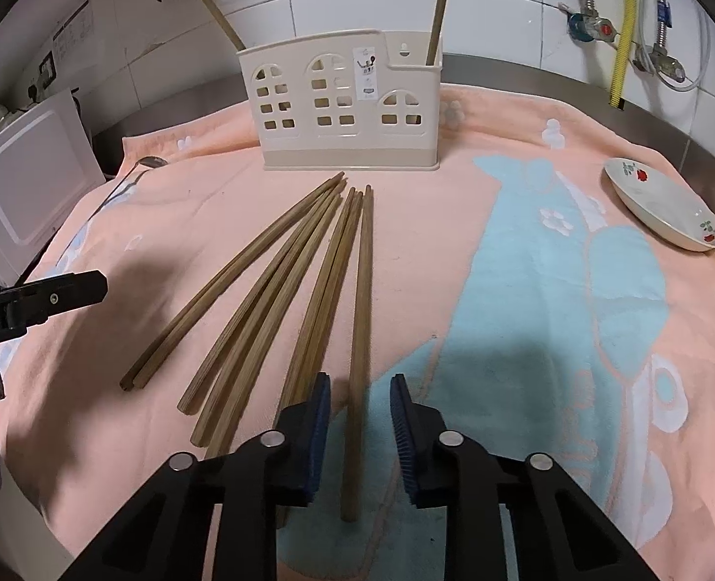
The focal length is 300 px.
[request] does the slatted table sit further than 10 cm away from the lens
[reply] slatted table not found
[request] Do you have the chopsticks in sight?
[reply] yes
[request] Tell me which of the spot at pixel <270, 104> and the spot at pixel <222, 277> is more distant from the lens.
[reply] spot at pixel <270, 104>
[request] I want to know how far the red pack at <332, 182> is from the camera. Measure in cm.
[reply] not found
